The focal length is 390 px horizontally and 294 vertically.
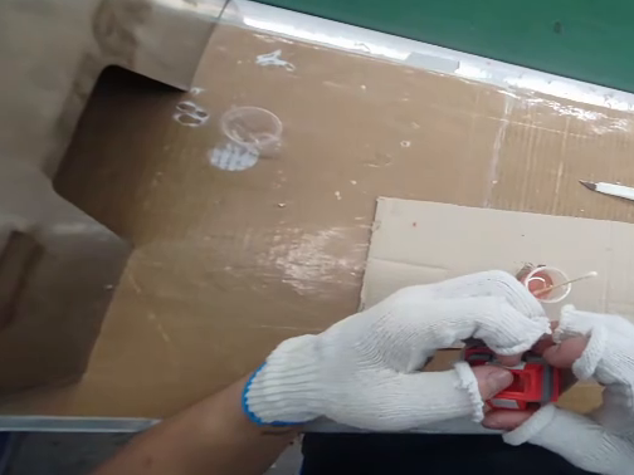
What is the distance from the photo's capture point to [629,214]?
0.944 feet

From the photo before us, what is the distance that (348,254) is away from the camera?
0.33 metres

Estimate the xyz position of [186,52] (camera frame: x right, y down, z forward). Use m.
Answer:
(-0.082, -0.176, 0.365)

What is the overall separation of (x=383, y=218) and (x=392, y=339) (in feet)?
0.59

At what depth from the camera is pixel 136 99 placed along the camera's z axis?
0.38m

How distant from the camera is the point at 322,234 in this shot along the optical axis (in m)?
0.34

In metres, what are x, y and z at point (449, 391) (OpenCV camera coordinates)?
(0.050, 0.086, 0.155)

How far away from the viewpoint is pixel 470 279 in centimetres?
17.8

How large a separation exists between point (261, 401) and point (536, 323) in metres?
0.14

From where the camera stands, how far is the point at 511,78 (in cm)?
33.9

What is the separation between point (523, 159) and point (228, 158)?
23.3cm

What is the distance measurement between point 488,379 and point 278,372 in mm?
105

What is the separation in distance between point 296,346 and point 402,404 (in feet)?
0.26

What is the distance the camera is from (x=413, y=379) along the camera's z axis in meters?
0.17

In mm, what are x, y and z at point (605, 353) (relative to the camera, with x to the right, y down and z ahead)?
(103, 60, 120)

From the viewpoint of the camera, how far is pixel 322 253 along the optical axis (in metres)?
0.34

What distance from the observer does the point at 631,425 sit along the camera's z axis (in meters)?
0.12
